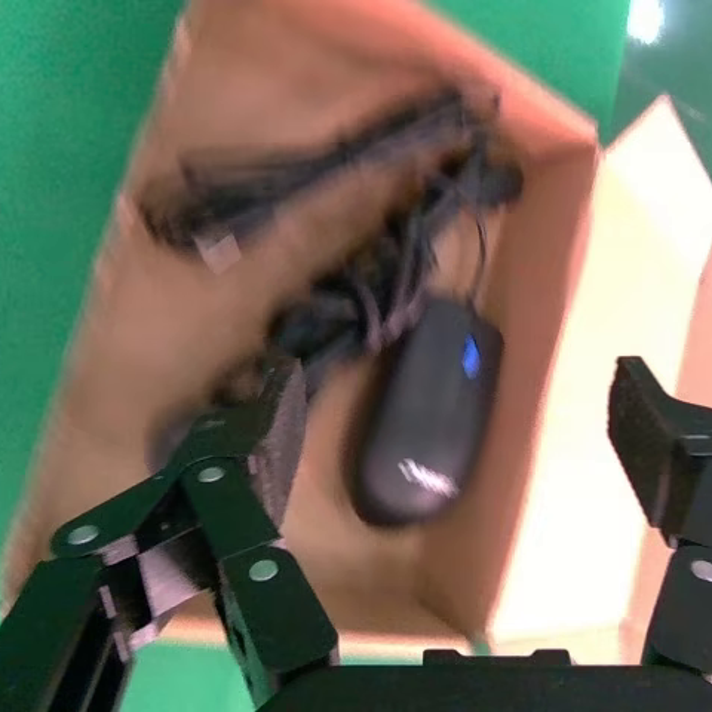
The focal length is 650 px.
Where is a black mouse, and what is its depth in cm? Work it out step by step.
Position in the image: (427, 408)
Endpoints: (388, 527), (471, 306)
Span in pixels = √((471 - 388)² + (527 - 306)²) = 236 px
Actual span ≈ 10.9 cm
Depth = focal length · actual span / span in pixels = 650 · 10.9 / 236 = 30.0 cm
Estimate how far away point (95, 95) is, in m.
0.223
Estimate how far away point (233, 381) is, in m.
0.251
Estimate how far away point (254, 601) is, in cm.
8.3
